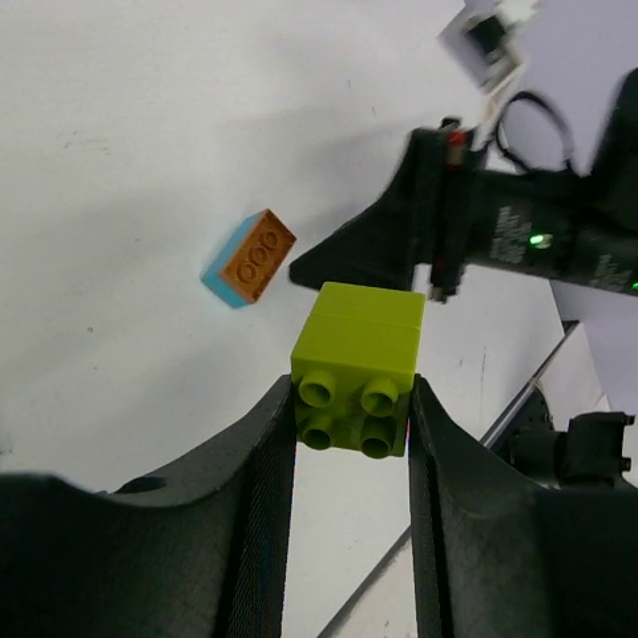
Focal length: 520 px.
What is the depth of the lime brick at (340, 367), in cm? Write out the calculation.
Physical size ~ 3.1 cm
Edge pixels: (292, 360), (414, 378)
Size in the image = sqrt((414 - 292)**2 + (378 - 360)**2) = 123 px
Depth = focal length * physical size / size in the image = 520 * 3.1 / 123 = 13.1 cm
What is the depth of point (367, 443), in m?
0.10
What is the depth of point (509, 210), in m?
0.28
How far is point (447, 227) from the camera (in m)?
0.28
